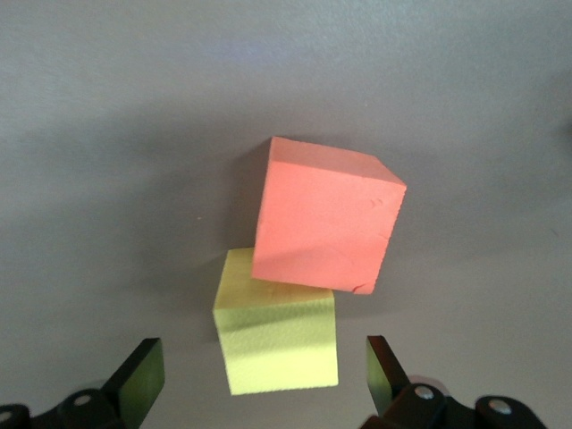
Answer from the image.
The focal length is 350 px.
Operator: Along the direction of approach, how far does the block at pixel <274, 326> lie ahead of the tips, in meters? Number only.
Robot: 0.008
